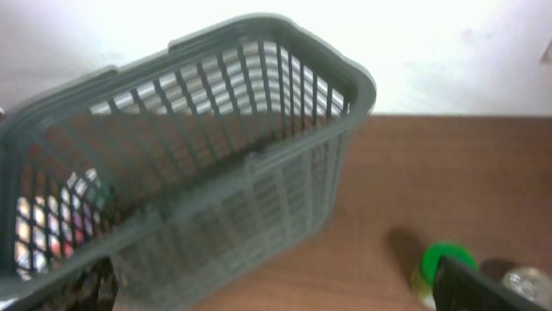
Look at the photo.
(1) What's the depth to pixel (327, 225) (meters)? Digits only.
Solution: 0.541
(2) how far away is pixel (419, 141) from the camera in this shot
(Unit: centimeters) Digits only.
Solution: 63.5
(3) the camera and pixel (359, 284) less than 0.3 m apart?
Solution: no
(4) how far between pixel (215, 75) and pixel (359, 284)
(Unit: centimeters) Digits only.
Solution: 41.2
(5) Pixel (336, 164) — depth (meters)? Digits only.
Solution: 0.373
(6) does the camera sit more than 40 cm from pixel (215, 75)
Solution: yes
